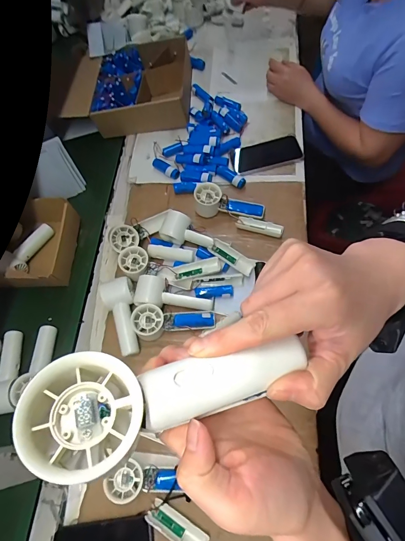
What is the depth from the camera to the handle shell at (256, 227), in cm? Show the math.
Edge pixels: (236, 221), (283, 233)
Real size across the line of sight: about 10.1 cm
Apparent size = sqrt((283 - 236)^2 + (233 - 221)^2) = 49 px
Focal length: about 320 px
Depth = focal length * real size / apparent size = 320 * 10.1 / 49 = 66.0 cm
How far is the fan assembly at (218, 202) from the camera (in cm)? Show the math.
Edge pixels: (194, 206), (264, 207)
Real size across the line of sight: about 14.8 cm
Apparent size = sqrt((264 - 194)^2 + (207 - 206)^2) = 70 px
Depth = focal length * real size / apparent size = 320 * 14.8 / 70 = 67.7 cm
